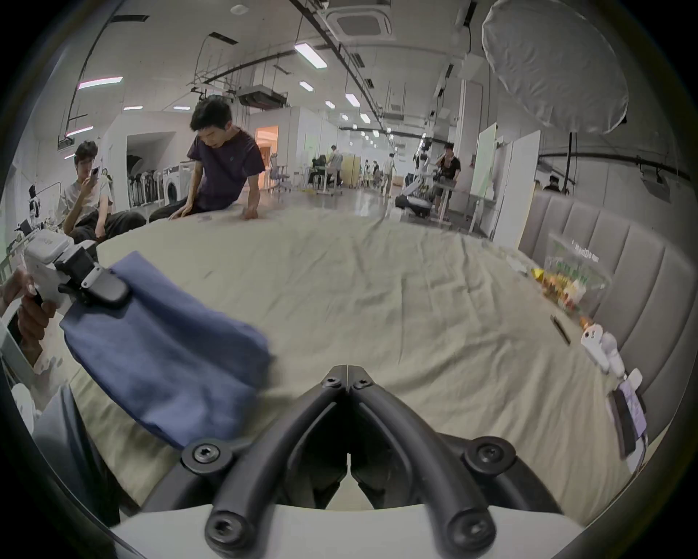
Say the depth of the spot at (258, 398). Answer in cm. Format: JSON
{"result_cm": 18.4}
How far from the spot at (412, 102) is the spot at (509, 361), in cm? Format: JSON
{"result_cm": 803.6}
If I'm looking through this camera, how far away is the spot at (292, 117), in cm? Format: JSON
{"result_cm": 528.4}
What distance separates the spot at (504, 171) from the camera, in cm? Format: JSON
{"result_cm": 248.6}
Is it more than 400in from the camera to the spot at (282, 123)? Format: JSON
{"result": false}
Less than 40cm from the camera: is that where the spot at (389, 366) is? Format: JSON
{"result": true}
